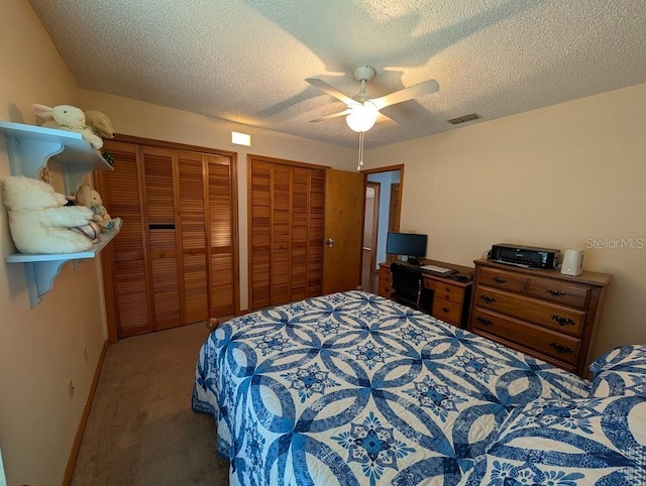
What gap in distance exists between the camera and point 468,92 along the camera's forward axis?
6.67 ft

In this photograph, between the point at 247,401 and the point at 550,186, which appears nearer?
the point at 247,401

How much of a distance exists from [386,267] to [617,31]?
2573mm

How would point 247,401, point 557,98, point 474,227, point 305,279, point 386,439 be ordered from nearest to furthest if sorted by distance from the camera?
point 386,439
point 247,401
point 557,98
point 474,227
point 305,279

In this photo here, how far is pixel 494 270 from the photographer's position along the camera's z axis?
233cm

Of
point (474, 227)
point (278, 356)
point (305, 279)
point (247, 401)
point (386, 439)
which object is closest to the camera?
point (386, 439)

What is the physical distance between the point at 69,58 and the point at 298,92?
1.57 metres

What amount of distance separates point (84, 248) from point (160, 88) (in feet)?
5.85

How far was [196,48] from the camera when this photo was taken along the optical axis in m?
1.56

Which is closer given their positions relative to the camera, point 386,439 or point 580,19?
point 386,439

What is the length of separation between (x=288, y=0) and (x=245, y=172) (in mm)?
2096

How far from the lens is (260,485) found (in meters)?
0.92

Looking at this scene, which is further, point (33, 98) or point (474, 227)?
point (474, 227)

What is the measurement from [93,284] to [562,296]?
3.91m

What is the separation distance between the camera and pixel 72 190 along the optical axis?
169 cm

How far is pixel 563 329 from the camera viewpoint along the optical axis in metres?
1.97

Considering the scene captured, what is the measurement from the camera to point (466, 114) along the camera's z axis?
250 cm

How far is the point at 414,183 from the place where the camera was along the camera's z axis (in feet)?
11.3

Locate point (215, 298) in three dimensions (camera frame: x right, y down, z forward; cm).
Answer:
(-134, 70, 315)

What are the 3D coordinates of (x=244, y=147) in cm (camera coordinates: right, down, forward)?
(-95, -116, 307)

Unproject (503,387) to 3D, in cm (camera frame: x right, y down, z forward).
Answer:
(80, 64, 112)

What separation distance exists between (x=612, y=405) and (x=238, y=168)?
3274mm

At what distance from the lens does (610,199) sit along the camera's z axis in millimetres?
2016
